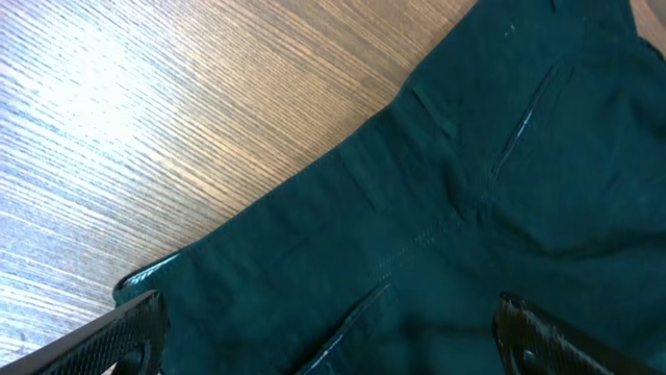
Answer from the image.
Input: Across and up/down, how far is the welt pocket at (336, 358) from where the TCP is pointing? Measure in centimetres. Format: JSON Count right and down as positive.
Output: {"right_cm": 0.3, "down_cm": 12.2}
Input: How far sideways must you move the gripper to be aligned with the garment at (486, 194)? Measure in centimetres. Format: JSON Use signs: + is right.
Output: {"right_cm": 11.6}
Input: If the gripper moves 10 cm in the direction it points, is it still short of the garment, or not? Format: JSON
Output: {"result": true}
